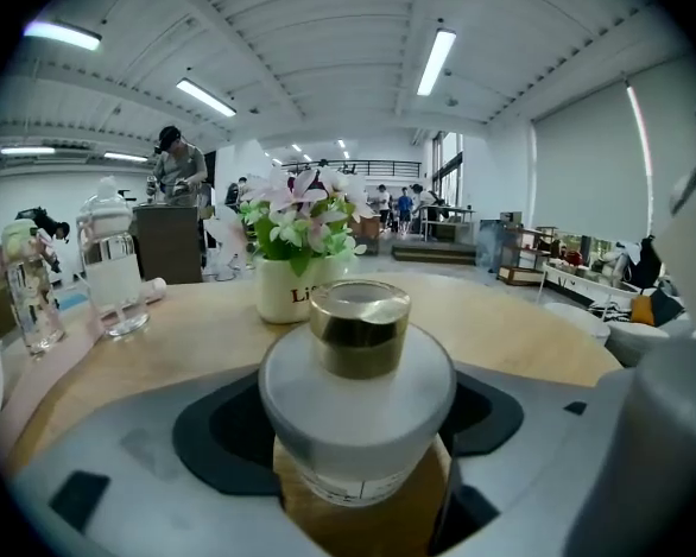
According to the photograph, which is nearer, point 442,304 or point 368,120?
point 442,304

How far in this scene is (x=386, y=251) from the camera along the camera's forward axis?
3522mm

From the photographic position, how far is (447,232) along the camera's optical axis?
4057mm

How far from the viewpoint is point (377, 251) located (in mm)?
3271

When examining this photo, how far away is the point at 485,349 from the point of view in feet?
0.501

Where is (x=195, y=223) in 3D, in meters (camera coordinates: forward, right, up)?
(1.058, -1.109, 0.389)

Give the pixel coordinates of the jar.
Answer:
[356,388]

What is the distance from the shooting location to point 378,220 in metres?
2.999

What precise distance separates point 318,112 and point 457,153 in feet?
12.870

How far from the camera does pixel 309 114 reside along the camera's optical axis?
8.929 ft

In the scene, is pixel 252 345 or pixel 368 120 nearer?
pixel 252 345

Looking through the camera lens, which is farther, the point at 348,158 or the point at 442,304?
the point at 348,158

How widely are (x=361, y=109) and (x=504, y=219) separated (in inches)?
126.70

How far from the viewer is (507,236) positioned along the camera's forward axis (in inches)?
71.00

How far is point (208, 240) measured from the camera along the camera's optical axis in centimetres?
325.1

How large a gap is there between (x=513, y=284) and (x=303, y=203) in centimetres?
247.7

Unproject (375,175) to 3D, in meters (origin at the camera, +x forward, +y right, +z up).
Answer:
(4.731, 0.790, 3.001)

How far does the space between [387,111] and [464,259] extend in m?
3.067
